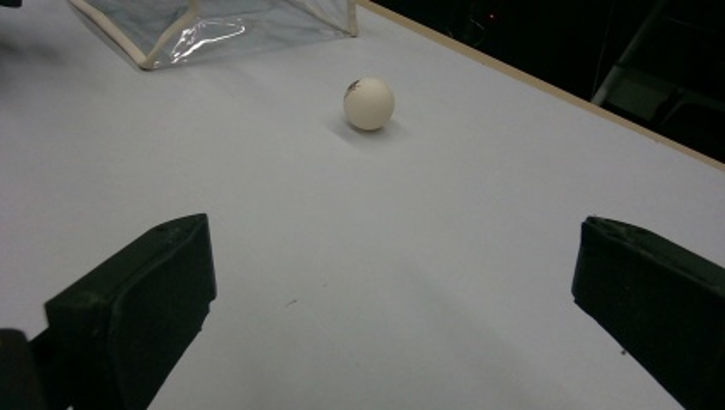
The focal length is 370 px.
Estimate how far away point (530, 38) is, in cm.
153.0
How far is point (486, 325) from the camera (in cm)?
18.3
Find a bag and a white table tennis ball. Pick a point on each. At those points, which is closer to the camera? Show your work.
Bag: pixel (170, 31), depth: about 30.7 cm
White table tennis ball: pixel (368, 105), depth: about 27.3 cm
Compare the depths: 27.3 < 30.7
Closer: white table tennis ball
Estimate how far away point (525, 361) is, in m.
0.172
